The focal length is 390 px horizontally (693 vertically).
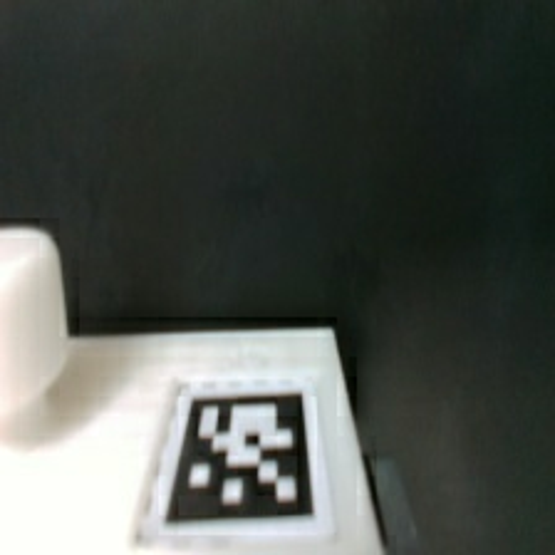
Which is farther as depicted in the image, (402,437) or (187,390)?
(402,437)

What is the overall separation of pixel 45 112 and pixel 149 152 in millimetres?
22

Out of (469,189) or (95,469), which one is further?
(469,189)

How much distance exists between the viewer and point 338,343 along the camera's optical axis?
92mm

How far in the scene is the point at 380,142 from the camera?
0.09 metres

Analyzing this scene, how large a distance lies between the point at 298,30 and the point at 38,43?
0.05 metres

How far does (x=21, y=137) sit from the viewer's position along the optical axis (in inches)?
3.26

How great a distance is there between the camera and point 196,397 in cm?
7.1

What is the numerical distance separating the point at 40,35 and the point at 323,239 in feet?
0.21

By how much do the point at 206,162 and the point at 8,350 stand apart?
41 mm

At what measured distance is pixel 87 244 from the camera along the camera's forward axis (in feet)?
0.28

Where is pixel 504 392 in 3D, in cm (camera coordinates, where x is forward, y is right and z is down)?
(9.5, 5.4, 1.6)

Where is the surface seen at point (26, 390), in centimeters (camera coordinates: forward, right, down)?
(6.4, -4.1, 1.1)

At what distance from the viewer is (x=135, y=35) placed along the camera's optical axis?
80mm

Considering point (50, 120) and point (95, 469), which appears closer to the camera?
point (95, 469)

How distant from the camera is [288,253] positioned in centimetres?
8.8

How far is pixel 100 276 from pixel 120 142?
18 mm

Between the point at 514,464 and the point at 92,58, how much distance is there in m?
0.11

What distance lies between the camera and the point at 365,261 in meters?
0.09

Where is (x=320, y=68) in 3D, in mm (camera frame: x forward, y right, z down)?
(82, 8, -24)

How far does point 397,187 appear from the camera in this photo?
0.09 metres
